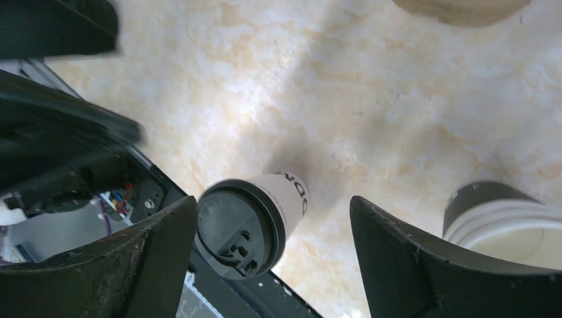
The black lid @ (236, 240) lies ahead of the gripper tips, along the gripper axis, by 2 centimeters.
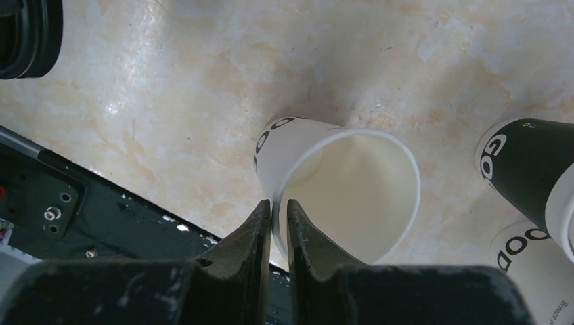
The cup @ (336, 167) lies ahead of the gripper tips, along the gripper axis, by 6 centimeters.
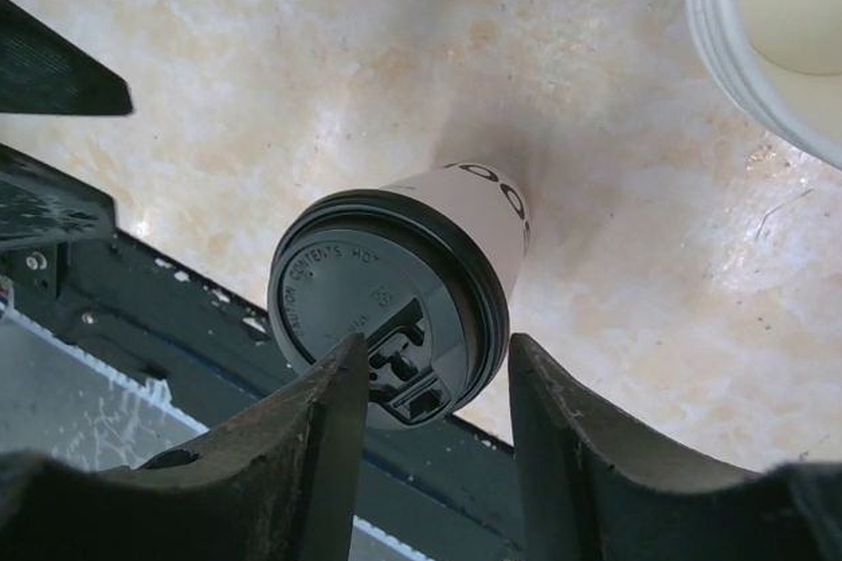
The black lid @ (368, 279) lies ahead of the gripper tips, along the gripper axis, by 4 centimeters.
